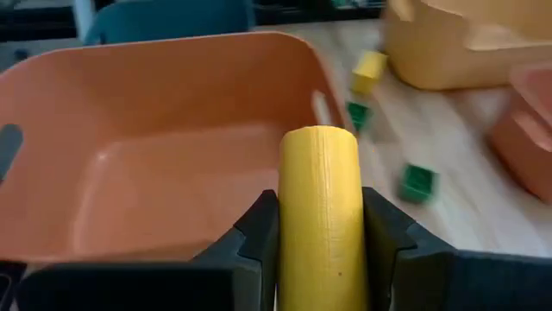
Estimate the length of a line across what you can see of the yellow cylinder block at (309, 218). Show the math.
True size ≈ 2.5 cm
Edge pixels: (280, 218), (362, 218)
Size in the image = 362 − 280 = 82 px
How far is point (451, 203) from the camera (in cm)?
29.6
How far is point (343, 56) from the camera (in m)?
0.45
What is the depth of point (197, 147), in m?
0.33
